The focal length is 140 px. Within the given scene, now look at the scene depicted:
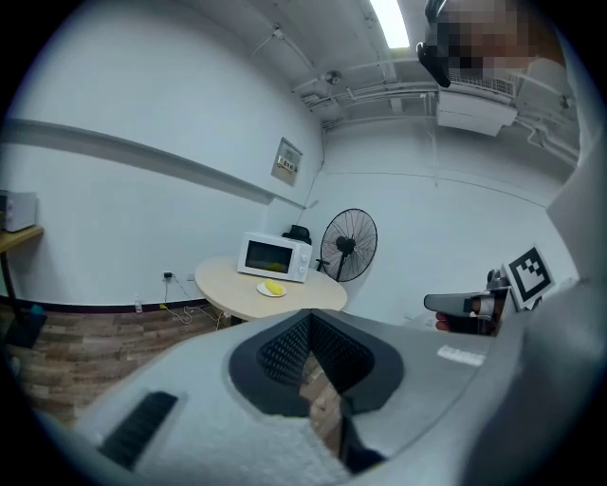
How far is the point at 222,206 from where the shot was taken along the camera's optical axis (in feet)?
4.684

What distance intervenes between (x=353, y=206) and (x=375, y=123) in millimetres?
1459

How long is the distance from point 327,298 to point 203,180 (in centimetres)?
154.9

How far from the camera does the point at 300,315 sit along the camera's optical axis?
3.83 inches

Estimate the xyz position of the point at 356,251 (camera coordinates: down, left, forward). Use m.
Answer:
(0.105, -0.529, 1.477)

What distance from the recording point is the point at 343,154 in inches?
82.70

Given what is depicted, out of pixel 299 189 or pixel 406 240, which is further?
pixel 299 189

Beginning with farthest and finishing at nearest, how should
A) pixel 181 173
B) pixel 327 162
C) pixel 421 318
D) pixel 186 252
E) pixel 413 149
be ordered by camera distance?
pixel 327 162, pixel 413 149, pixel 421 318, pixel 186 252, pixel 181 173

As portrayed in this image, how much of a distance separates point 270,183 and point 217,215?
0.742 m

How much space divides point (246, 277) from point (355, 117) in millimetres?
2806

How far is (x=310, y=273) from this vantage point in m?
1.208

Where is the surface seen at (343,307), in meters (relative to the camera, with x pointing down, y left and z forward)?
(0.357, -0.202, 0.723)

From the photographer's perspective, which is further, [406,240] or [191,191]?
[406,240]

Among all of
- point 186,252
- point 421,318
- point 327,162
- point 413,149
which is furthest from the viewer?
point 327,162

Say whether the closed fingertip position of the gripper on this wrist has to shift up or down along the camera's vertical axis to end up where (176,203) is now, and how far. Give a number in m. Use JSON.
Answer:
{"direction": "up", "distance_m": 0.407}

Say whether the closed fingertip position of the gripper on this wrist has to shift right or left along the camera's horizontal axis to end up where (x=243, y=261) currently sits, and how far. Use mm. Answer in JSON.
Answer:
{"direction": "left", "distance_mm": 394}

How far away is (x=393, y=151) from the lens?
166.2 cm

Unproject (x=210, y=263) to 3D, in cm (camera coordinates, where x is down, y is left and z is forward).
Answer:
(15.0, 64.7, 85.4)

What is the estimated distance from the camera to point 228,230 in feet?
5.054

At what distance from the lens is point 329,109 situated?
71.50 inches

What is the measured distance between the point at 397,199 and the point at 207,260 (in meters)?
2.117

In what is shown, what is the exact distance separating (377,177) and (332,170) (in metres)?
0.748

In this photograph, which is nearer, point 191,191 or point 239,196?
point 191,191

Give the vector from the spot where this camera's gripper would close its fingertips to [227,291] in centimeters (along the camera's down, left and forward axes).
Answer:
(17.9, 37.0, 47.8)

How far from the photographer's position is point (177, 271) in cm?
116.0

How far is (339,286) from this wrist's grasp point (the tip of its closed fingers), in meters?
1.008

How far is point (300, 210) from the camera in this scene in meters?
2.285
